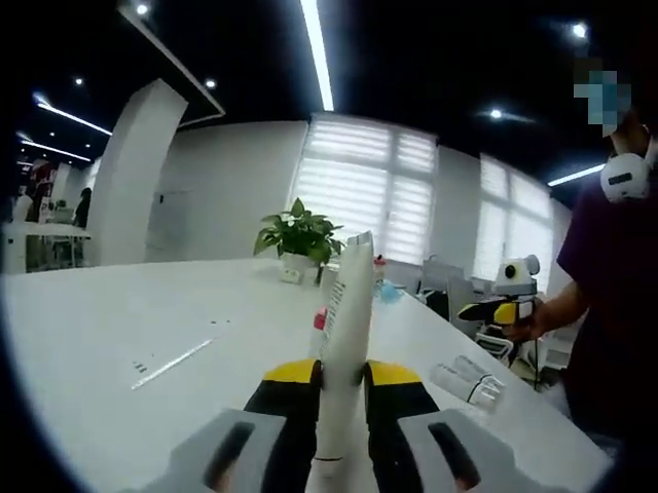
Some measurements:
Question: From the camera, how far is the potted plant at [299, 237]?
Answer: 0.95 m

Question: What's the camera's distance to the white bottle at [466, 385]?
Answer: 0.22 m

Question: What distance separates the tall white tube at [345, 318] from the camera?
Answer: 0.10 m

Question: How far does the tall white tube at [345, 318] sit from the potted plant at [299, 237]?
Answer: 0.87 m

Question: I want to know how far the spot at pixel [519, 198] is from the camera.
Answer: 2.31 m

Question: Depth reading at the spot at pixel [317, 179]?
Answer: 2.44 m

